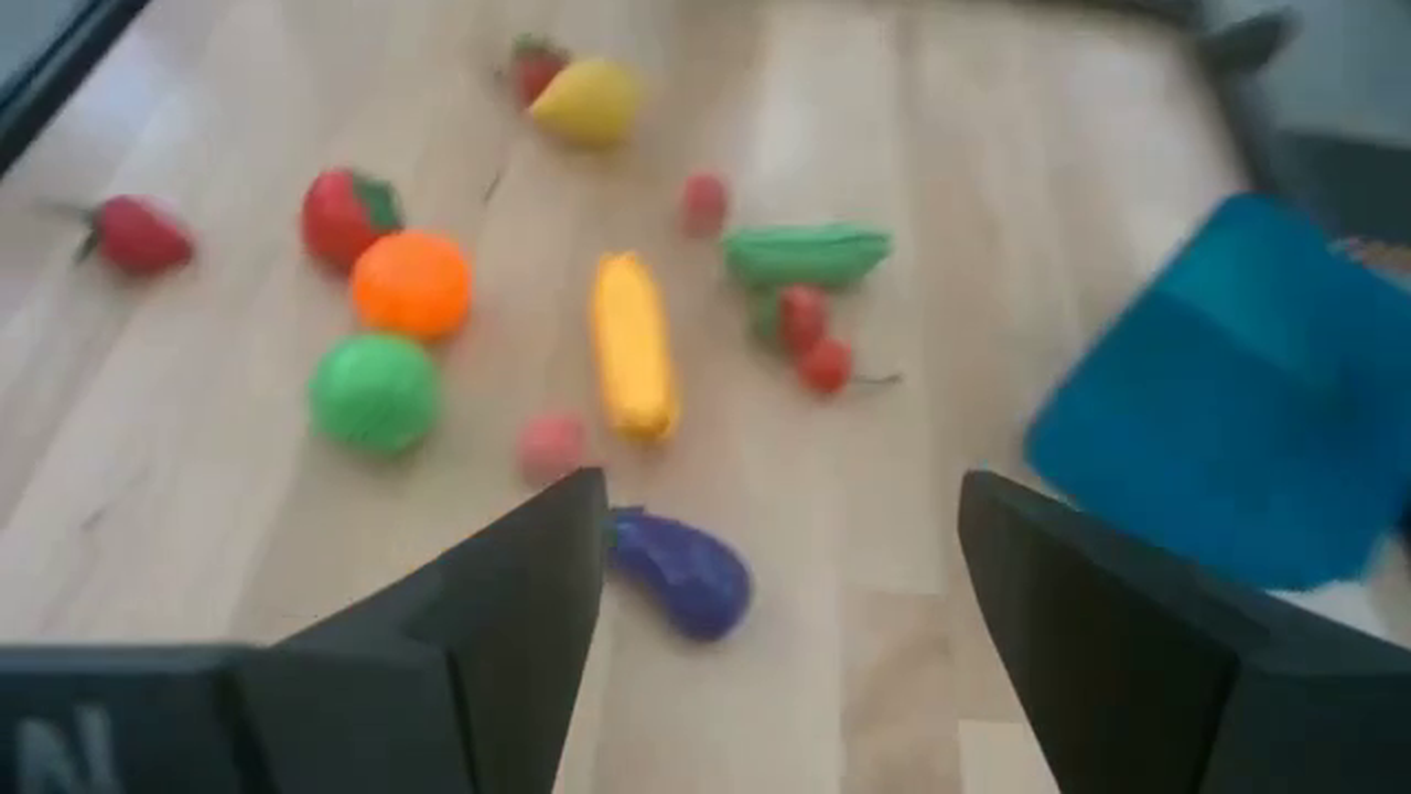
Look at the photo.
What's the minimum gripper opening that fits around the purple eggplant in mm? Looks like 31 millimetres.
What length does the purple eggplant have in mm? My estimate is 64 millimetres.
What is the direct line distance between the purple eggplant at (669, 554) and the yellow banana at (633, 373) in mm? The distance is about 81 millimetres.
